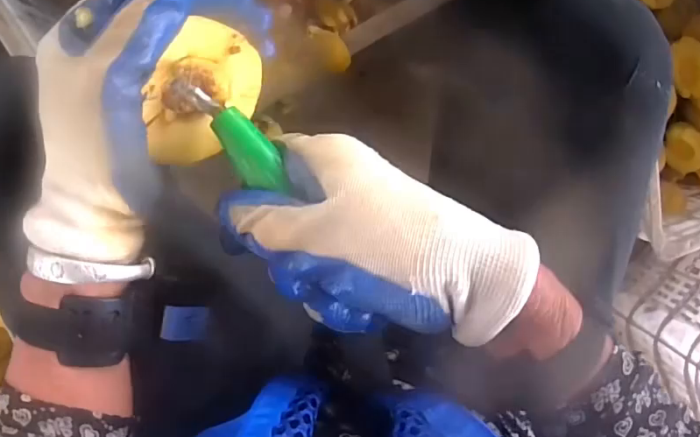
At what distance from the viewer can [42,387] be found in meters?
0.217

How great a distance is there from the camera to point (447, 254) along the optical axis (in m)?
0.212

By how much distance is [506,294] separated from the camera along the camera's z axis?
21.1 centimetres

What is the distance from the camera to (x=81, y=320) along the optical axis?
0.221 meters

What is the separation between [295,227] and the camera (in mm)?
214

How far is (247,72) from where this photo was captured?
0.245 metres

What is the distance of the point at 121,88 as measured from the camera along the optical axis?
0.196 meters

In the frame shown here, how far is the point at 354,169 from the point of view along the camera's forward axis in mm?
217

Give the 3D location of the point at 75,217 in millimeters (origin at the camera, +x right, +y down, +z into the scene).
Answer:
(-118, -2, 212)

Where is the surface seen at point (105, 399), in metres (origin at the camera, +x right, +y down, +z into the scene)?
(-0.121, 0.092, 0.240)

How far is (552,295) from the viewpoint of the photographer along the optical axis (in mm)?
220
